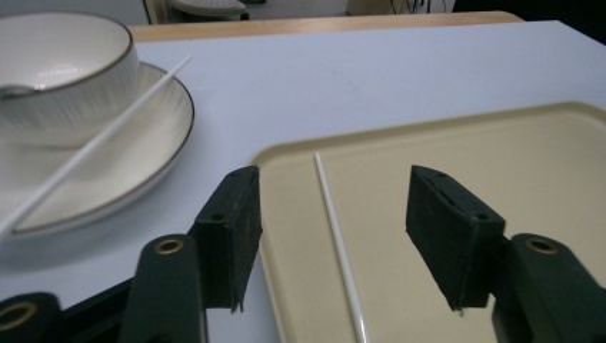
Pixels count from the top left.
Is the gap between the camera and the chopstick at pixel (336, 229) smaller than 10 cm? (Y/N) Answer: N
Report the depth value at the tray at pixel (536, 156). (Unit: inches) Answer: Maybe 11.0 in.
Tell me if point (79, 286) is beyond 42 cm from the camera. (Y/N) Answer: N
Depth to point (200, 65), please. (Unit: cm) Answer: About 33.6 cm.
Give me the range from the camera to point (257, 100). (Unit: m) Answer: About 0.302 m.
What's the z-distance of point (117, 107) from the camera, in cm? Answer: Close to 21.2 cm.
